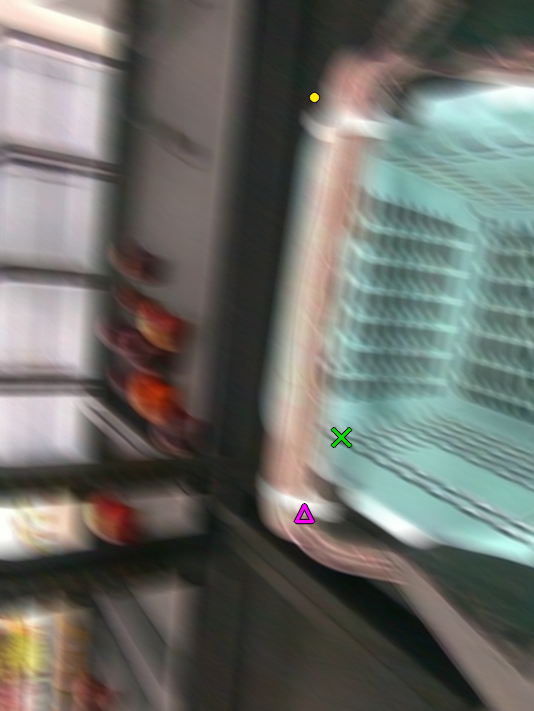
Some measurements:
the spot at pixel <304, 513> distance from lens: 35 centimetres
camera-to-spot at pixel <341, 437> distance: 51 centimetres
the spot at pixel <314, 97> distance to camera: 83 centimetres
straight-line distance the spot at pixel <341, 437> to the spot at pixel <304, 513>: 17 centimetres
